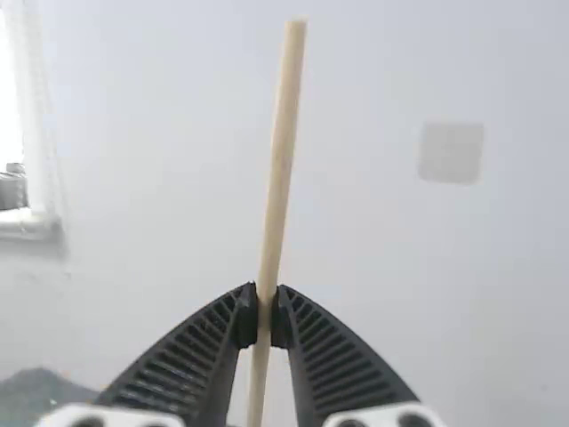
the point at (512, 57) depth from viewpoint ... 37.0 centimetres
the point at (493, 51) depth ... 37.4 centimetres
closer one (the point at (225, 31), the point at (163, 283)) ... the point at (225, 31)
the point at (476, 175) observed depth ... 40.3 centimetres
depth to the point at (457, 123) ... 39.8 centimetres
